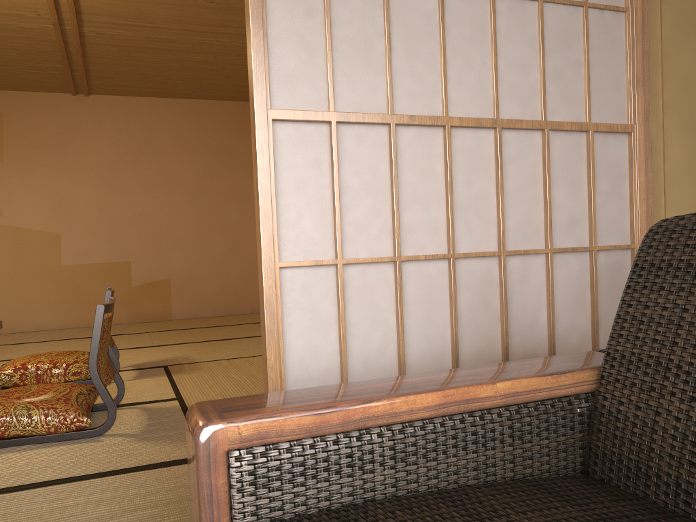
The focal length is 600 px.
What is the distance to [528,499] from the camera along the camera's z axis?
0.78 metres

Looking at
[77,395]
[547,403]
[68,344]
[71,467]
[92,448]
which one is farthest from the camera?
[68,344]

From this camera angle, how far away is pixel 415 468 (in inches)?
32.7

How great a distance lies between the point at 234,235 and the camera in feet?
23.2

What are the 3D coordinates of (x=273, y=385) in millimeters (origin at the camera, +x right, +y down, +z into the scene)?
(-146, 220, 1184)

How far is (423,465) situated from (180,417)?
211 cm

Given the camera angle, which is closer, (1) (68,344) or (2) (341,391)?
(2) (341,391)

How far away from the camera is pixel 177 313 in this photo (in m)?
6.86

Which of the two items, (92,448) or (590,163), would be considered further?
(92,448)

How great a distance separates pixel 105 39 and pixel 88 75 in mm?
1097

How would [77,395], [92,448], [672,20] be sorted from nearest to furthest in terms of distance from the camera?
[672,20]
[92,448]
[77,395]

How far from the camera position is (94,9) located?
427 centimetres

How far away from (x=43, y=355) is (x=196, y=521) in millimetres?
3312

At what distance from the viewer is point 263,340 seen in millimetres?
1200

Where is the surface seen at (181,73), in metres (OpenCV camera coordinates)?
(-1.62, -1.95, 5.88)

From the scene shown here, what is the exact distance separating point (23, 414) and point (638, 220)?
2.31m

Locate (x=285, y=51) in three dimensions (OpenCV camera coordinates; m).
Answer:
(-0.27, -0.94, 2.56)

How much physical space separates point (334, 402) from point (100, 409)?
245 centimetres

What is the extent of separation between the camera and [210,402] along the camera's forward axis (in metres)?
0.83

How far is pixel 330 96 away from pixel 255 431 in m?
0.74

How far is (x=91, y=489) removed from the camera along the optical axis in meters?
1.92

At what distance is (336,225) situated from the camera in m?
1.23

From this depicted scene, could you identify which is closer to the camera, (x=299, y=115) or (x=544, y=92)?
(x=299, y=115)
